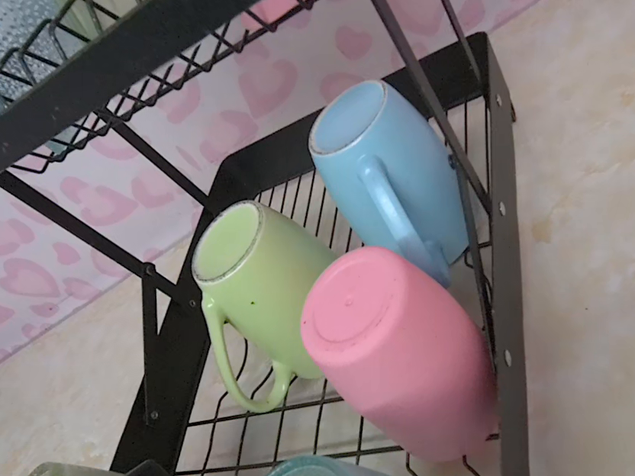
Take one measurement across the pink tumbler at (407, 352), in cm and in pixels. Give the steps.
Actual span ~ 6.7 cm
Edge pixels: (358, 411), (454, 299)
Span in the image = sqrt((454 - 358)**2 + (411 - 299)**2) = 148 px
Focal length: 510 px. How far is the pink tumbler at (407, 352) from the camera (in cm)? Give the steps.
Distance = focal length * actual span / span in the image = 510 * 6.7 / 148 = 23.1 cm
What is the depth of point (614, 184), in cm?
34.4
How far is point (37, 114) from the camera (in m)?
0.212
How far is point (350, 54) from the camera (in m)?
0.537
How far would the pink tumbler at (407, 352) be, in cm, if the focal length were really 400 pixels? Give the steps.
Distance = focal length * actual span / span in the image = 400 * 6.7 / 148 = 18.1 cm
